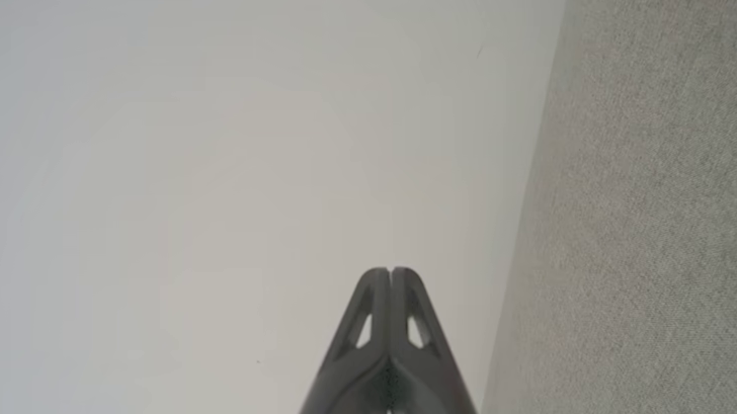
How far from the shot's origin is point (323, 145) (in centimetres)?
57.6

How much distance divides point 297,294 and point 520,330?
34.9 centimetres

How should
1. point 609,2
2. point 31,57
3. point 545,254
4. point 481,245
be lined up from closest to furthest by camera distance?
1. point 609,2
2. point 545,254
3. point 31,57
4. point 481,245

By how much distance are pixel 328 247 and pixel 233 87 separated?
8.84 inches

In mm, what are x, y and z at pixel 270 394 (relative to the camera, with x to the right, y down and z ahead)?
(-142, 273, 731)

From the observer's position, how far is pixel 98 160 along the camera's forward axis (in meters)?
0.59

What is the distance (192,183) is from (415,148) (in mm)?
272

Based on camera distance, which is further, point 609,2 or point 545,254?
point 545,254

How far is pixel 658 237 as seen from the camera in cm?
21.0

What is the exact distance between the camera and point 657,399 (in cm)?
21.1

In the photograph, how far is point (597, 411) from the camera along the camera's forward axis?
26.5cm

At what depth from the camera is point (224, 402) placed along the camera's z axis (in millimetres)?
733

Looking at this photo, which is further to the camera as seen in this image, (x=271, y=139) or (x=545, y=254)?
(x=271, y=139)

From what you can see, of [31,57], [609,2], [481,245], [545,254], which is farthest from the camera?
[481,245]

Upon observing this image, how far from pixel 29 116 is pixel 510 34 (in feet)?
1.81

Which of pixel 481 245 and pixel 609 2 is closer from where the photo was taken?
pixel 609 2

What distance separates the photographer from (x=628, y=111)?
0.24 m

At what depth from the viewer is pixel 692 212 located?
188 mm

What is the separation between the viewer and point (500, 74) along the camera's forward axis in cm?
57.1

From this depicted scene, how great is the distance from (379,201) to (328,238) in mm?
80

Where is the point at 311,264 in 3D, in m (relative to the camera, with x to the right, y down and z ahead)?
(-0.074, 0.075, 0.641)

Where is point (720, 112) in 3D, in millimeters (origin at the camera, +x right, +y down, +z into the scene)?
(128, -34, 173)

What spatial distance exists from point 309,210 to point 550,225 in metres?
0.33
